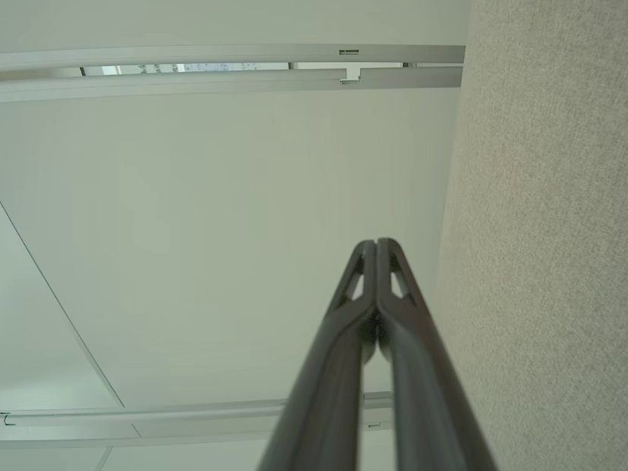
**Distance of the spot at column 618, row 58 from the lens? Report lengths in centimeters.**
15.0 cm

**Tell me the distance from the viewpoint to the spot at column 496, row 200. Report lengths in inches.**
11.5 in

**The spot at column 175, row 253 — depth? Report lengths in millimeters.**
886 mm

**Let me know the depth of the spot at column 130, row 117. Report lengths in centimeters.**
73.2 cm

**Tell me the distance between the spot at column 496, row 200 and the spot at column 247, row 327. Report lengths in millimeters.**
816 mm

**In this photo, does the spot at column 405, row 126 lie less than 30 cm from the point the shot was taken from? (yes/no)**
No

